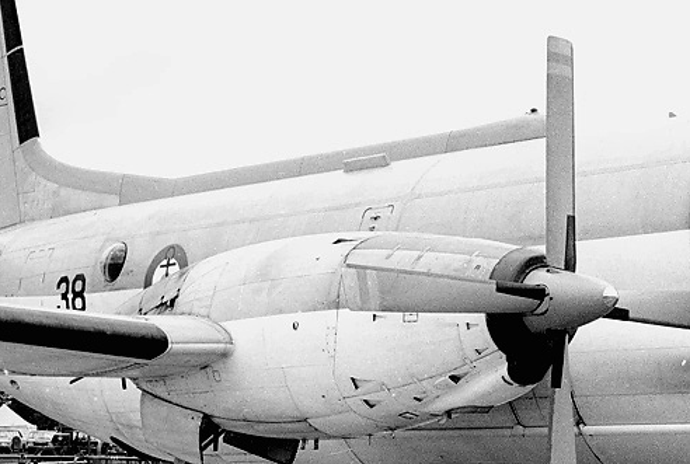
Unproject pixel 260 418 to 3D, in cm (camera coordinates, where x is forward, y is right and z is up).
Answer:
(1473, -72, -159)

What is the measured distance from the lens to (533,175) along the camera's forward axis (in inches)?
621

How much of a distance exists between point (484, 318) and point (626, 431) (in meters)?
2.30

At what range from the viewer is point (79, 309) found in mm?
19916

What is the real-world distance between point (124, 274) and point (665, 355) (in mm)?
7000

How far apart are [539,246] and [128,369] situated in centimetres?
375

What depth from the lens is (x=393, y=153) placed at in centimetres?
1782

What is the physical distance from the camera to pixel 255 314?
14.6 m

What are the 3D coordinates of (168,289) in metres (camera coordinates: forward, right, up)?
(15.91, -1.60, -0.53)

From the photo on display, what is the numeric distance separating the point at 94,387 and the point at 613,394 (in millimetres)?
5599

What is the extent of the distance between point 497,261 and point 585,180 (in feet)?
8.46

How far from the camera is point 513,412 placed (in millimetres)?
15244

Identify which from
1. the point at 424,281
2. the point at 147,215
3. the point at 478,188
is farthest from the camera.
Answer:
the point at 147,215

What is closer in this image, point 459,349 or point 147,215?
point 459,349

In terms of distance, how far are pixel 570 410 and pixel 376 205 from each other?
3.50m

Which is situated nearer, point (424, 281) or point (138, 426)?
point (424, 281)

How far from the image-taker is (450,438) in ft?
52.3

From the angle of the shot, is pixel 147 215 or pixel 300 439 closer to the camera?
pixel 300 439

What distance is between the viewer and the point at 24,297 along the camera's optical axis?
20.6 meters

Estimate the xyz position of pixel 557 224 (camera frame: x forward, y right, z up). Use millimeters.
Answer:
(14374, 1780, 62)

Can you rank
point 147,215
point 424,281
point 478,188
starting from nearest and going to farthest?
point 424,281 → point 478,188 → point 147,215

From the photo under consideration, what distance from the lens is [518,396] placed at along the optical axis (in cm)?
1413

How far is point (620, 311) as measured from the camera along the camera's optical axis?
47.2ft
